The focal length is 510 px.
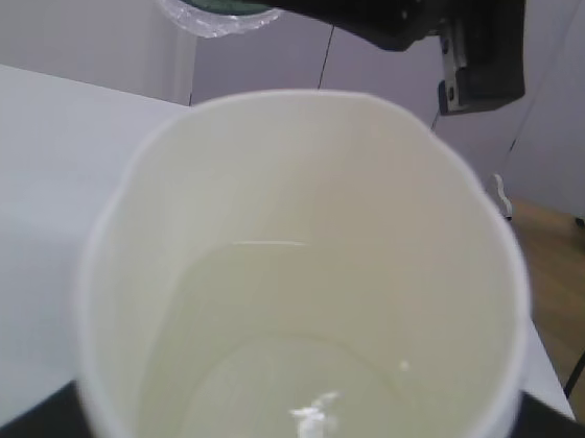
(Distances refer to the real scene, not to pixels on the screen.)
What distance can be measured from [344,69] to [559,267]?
3.414ft

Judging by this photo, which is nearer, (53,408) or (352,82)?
(53,408)

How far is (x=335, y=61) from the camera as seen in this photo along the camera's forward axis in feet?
5.038

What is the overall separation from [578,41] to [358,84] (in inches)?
27.81

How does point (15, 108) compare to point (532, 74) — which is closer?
point (15, 108)

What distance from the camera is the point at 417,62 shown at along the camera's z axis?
61.18 inches

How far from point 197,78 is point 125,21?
0.524 metres

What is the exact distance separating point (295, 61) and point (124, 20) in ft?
2.030

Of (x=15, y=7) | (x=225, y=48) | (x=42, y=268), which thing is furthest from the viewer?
(x=225, y=48)

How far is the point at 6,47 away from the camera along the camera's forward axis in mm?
701

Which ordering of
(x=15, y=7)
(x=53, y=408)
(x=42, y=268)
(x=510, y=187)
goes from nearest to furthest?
(x=53, y=408) < (x=42, y=268) < (x=15, y=7) < (x=510, y=187)

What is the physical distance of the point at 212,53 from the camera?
1499 mm

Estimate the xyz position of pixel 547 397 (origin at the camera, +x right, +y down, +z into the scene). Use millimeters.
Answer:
(136, 96, 284)

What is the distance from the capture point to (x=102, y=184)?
0.370 m

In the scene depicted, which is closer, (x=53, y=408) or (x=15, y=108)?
(x=53, y=408)

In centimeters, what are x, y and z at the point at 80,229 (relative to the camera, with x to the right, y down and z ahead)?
(-13.4, 0.7, 32.3)

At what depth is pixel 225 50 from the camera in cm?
149.7

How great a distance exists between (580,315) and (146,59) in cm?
147.6

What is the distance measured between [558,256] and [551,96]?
58.0 cm

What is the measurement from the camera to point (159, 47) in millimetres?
1218

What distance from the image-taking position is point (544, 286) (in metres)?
1.736

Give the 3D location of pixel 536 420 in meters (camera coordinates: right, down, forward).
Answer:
(0.034, 0.028, 0.073)

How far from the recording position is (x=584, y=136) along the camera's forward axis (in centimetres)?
183.1
